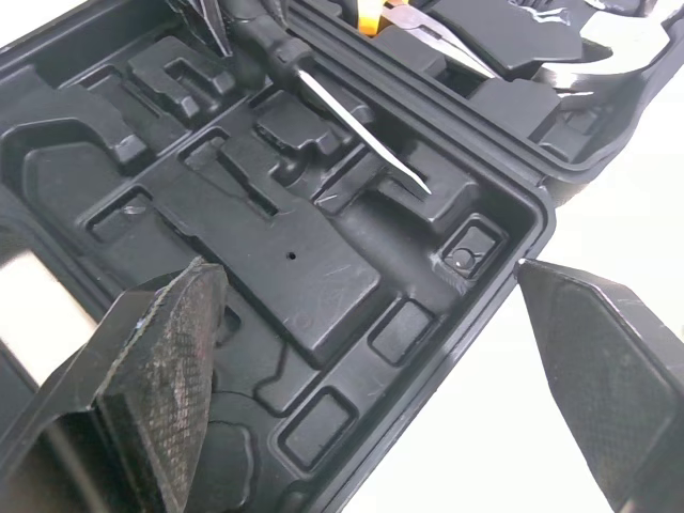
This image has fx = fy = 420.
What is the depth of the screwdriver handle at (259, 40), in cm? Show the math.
Real span ≈ 1.5 cm
Edges: (248, 52), (277, 23)
Span in pixels = √((277 − 248)² + (52 − 23)²) = 41 px
Distance = focal length × real span ÷ span in pixels = 420 × 1.5 ÷ 41 = 15.4 cm
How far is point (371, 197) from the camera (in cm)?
16.2
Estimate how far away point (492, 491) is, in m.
0.136
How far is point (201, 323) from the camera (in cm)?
8.1
